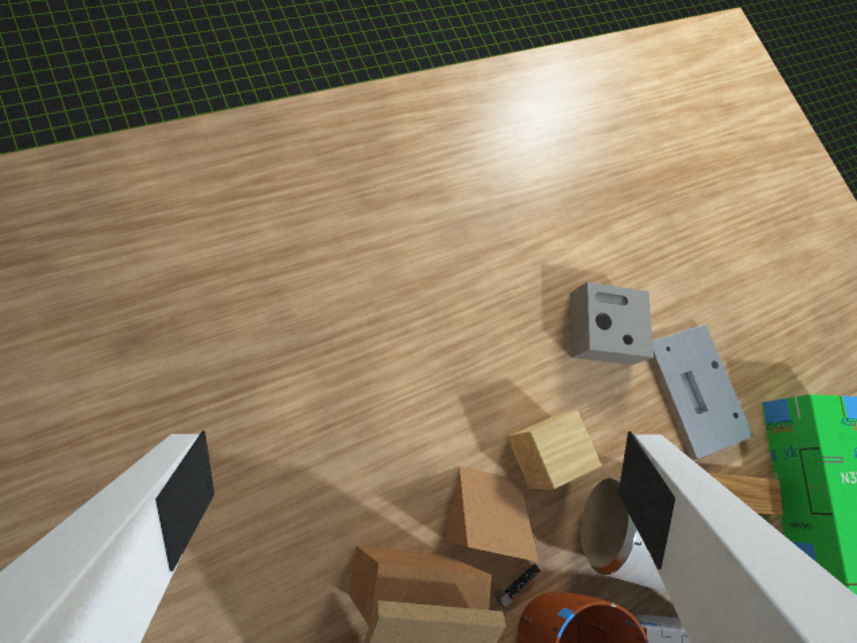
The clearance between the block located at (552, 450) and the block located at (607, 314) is 58 millimetres.
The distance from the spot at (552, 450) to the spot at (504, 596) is 114 millimetres.
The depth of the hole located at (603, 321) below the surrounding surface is 11 millimetres.
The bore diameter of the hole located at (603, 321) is 16 millimetres.
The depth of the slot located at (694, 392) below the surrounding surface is 7 millimetres.
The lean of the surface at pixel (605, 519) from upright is 0 degrees.
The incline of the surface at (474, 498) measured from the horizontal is 44 degrees.
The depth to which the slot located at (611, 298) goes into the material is 4 millimetres.
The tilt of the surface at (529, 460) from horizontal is 90 degrees.
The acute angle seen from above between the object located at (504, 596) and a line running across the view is 35 degrees.
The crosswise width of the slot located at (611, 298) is 10 millimetres.
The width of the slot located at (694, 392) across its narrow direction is 14 millimetres.
